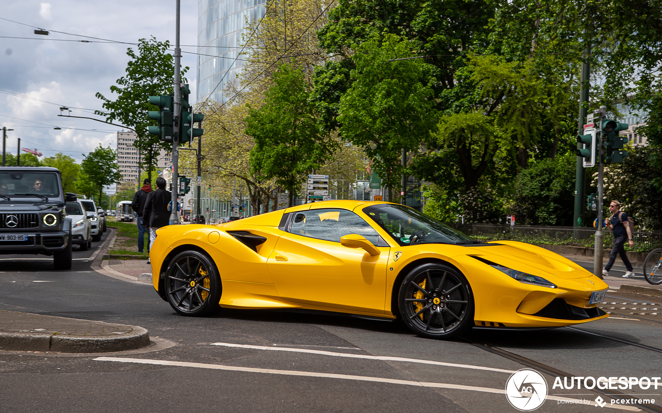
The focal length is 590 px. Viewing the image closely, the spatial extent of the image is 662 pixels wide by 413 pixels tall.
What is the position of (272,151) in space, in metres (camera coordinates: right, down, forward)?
(-3.35, -3.15, 33.81)

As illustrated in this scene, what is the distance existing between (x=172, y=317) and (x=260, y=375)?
2.73 meters

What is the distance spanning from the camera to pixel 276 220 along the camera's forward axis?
6.57 metres

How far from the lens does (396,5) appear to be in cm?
2984

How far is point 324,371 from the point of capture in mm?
4262

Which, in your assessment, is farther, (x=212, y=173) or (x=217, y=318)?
(x=212, y=173)

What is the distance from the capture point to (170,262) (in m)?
6.77

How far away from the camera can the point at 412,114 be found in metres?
26.5

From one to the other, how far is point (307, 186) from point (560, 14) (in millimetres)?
18862

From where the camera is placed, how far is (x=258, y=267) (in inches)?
247

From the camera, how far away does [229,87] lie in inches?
1827

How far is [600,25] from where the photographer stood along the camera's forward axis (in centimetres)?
1873

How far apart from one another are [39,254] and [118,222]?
40.7 metres

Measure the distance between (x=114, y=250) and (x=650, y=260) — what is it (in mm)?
13545

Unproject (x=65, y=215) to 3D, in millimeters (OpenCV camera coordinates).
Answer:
(-5466, 187, 12188)

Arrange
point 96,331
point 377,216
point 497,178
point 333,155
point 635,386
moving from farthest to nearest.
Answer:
point 333,155
point 497,178
point 377,216
point 96,331
point 635,386

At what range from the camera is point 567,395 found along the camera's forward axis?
12.6 ft

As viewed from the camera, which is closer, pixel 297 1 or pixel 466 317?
pixel 466 317

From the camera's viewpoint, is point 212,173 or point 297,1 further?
point 212,173

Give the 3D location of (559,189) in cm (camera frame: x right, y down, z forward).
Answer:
(1061, -80, 2758)

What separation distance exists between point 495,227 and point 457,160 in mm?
4319

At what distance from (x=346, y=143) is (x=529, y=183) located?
10671 millimetres

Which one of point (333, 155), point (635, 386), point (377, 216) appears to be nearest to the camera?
point (635, 386)
